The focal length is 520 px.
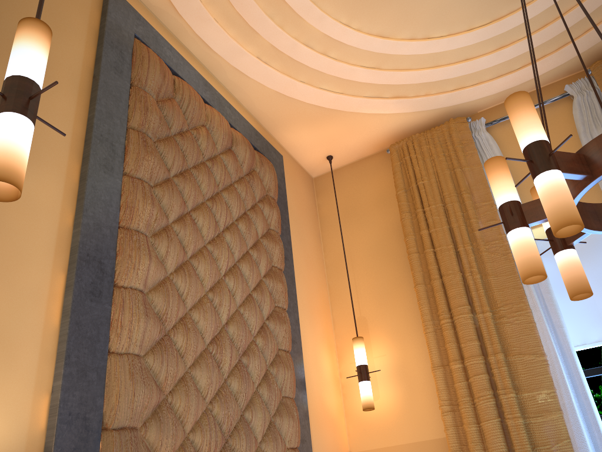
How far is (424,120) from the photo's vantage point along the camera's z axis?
4501 millimetres

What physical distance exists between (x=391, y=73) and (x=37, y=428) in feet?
10.8

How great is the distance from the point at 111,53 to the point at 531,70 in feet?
10.2

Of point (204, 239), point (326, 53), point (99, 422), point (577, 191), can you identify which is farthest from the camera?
point (326, 53)

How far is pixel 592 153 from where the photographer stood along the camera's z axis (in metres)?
1.72

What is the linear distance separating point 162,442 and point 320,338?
6.76ft

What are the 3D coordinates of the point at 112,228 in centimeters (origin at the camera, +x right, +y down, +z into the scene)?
(-84, -4, 233)

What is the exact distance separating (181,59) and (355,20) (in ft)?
3.93

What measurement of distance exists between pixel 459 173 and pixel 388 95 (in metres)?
0.84

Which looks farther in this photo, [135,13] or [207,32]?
[207,32]

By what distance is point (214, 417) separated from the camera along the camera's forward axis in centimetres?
252

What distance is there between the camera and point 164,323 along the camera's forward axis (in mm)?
2408

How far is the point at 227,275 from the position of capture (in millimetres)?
3011

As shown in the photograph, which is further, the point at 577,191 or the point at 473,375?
the point at 473,375

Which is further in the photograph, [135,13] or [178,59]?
[178,59]

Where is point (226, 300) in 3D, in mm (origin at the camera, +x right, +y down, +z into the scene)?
(-410, 349, 2872)

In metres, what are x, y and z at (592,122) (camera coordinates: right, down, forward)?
(2.16, -0.84, 3.85)

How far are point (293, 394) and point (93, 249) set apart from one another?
5.32 feet

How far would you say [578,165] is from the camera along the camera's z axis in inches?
67.5

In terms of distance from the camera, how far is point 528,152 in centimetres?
170

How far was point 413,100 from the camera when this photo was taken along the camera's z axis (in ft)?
13.9

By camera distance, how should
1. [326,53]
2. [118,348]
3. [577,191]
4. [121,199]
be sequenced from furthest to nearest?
[326,53], [121,199], [118,348], [577,191]

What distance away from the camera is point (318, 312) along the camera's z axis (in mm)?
4184
